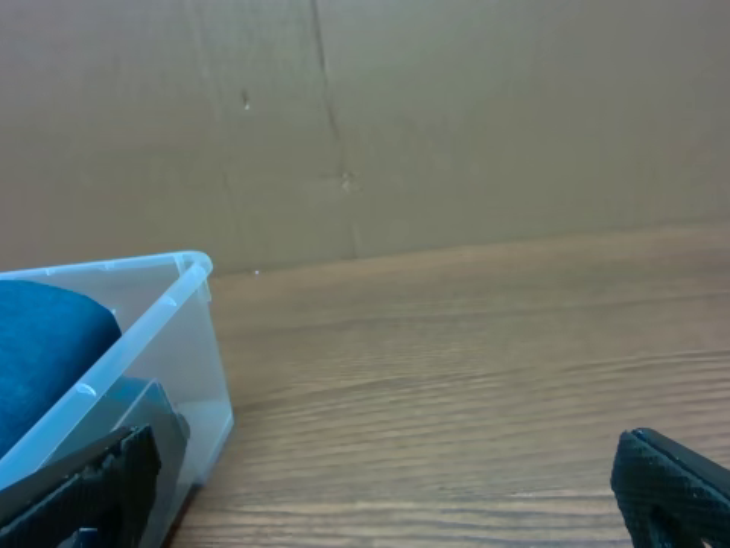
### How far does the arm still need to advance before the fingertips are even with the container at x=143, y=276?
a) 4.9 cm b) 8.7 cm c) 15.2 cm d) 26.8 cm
d

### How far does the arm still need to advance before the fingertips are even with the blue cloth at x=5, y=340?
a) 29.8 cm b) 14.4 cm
b

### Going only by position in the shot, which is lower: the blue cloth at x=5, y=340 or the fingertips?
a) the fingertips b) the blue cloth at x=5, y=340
a

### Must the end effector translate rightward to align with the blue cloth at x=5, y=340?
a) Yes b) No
b

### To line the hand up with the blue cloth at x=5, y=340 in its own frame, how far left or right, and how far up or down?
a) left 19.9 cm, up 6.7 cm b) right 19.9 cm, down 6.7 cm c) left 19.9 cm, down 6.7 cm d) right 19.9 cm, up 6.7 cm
c

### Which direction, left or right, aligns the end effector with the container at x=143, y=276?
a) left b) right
a

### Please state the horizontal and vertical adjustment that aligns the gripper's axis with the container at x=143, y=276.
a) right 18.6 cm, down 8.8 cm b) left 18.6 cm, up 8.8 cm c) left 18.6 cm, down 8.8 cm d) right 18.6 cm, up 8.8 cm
c

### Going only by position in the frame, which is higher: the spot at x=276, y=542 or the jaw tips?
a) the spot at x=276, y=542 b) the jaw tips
b

